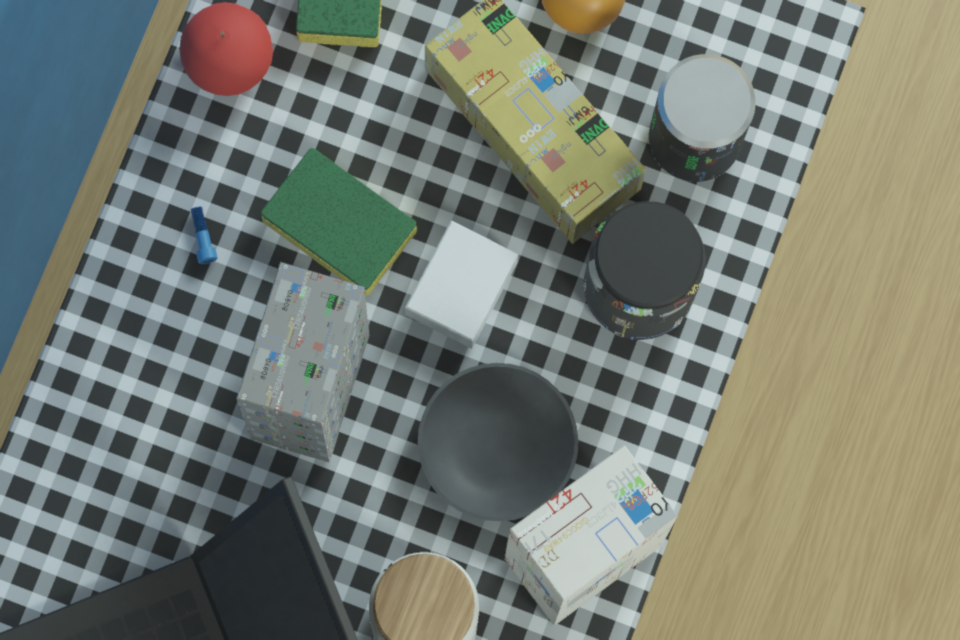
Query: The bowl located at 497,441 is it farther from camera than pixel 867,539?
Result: No
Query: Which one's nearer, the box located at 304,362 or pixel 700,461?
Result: box located at 304,362
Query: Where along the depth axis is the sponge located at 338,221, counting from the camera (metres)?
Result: 2.35
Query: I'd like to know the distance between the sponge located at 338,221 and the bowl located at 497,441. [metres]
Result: 0.21
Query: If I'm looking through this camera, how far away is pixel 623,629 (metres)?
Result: 2.32
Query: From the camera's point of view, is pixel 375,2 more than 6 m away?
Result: No
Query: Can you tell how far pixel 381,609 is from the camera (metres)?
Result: 2.18
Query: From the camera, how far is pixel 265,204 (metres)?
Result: 2.38
